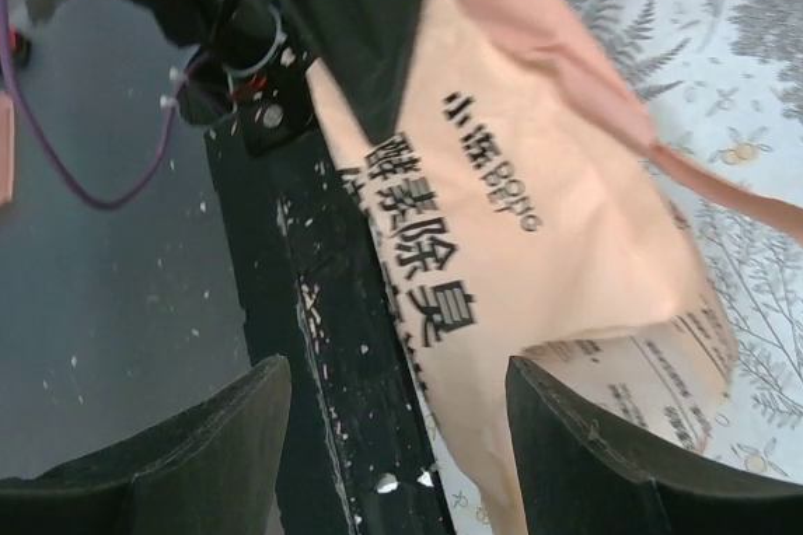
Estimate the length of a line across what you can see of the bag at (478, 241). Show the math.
Real span ~ 21.6 cm
Edge pixels: (313, 93), (704, 444)
Span in pixels = sqrt((704 - 313)**2 + (444 - 93)**2) = 525 px
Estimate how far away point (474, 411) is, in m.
0.193
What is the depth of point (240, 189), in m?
0.464
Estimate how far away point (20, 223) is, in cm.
59.5
